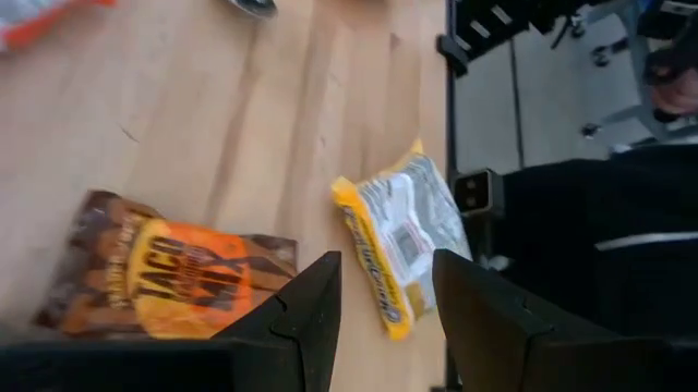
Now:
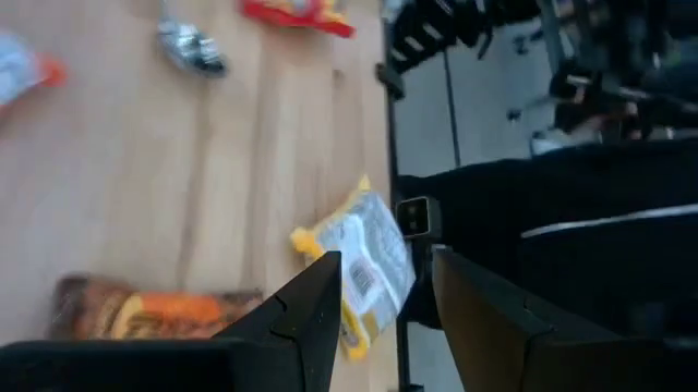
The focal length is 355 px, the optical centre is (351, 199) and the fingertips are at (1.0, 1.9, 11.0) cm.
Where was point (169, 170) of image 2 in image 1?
[210, 105]
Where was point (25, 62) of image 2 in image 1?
out of view
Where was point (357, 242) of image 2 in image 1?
[405, 205]
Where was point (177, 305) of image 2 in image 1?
[203, 237]
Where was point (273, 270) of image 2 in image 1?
[311, 220]
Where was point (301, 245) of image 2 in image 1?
[343, 198]
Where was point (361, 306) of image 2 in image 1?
[406, 277]
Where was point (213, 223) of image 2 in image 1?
[250, 163]
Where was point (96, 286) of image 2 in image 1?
[121, 204]
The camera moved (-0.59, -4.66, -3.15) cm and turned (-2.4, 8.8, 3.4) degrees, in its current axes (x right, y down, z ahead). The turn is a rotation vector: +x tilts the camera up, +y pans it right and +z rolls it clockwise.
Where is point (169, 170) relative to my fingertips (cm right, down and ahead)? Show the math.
In image 1: (210, 105)
Lens distortion: small
Corrected for the turn = (210, 105) rotated by (2.4, -8.8, -3.4) degrees = (133, 92)
Disparity in y = 92 - 170 = -78 px
Pixels from centre = 92 - 199 = -107 px
Depth = (focal length * move down - pixels from centre * move ahead) / disparity = (355 * (-4.66) - (-107) * (-3.15)) / (-78) = (-1654.3 - 337.05) / (-78) = -1991.35 / (-78) = 25.5 cm
Right of the camera = (x - centre x) * depth / focal length = (169 - 351) * 25.5 / 355 = -13.1 cm
Down from the camera = (y - centre y) * depth / focal length = (170 - 199) * 25.5 / 355 = -2.1 cm
Offset = (right, down, depth) - fingertips = (-13.1, -2.1, 25.5) - (1.0, 1.9, 11.0) = (-14.1, -4.0, 14.5) cm
Is that point where the fingertips would close? no
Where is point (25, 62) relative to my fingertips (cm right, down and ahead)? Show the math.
In image 1: out of view, so can't triangulate
Depth by eye ~ 18.4 cm
Right of the camera ~ -17.1 cm
Down from the camera ~ -7.2 cm
Offset = (right, down, depth) - fingertips = (-17.1, -7.2, 18.4) - (1.0, 1.9, 11.0) = (-18.1, -9.1, 7.4) cm
Is that point where the fingertips would close? no
